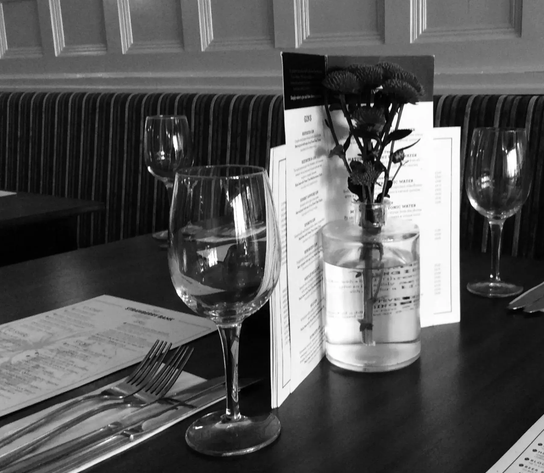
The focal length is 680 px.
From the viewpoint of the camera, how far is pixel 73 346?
2.58ft

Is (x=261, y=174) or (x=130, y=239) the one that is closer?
(x=261, y=174)

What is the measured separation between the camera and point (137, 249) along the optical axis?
1.25 meters

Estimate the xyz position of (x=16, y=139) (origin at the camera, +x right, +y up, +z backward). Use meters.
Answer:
(-1.09, 0.41, -2.90)

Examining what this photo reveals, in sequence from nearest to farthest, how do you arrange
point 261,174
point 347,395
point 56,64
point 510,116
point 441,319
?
1. point 261,174
2. point 347,395
3. point 441,319
4. point 510,116
5. point 56,64

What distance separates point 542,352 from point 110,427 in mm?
451

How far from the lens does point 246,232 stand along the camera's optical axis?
0.51 metres

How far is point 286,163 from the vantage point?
0.63 metres

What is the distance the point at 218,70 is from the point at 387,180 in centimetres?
199

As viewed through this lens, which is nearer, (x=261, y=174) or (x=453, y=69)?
(x=261, y=174)

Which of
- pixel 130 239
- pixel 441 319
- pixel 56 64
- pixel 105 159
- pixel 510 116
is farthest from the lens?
pixel 56 64

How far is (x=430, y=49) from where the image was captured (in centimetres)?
205

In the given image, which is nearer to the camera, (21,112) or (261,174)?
(261,174)

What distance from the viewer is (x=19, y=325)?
865mm

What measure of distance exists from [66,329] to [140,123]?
1700mm

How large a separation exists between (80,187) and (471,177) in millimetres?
2002

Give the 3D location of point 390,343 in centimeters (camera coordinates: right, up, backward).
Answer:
(12, -11, -69)

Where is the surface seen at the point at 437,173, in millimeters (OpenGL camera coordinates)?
(200, 76, -820)

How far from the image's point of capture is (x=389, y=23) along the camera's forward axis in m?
2.10

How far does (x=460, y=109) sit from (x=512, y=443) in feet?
4.35

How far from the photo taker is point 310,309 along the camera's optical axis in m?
0.69

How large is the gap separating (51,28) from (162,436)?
2.89 m

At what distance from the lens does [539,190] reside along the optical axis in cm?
164
